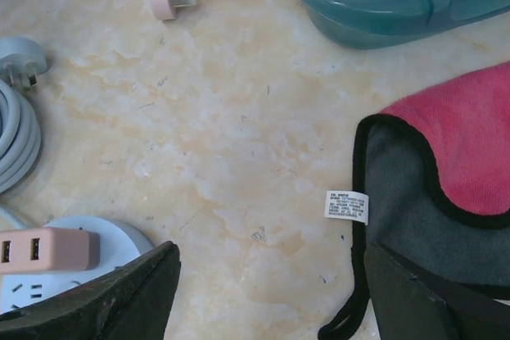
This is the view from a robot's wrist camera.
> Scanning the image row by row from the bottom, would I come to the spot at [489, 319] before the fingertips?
yes
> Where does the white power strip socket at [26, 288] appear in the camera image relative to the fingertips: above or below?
below
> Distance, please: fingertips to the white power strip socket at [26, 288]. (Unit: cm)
20.3 centimetres
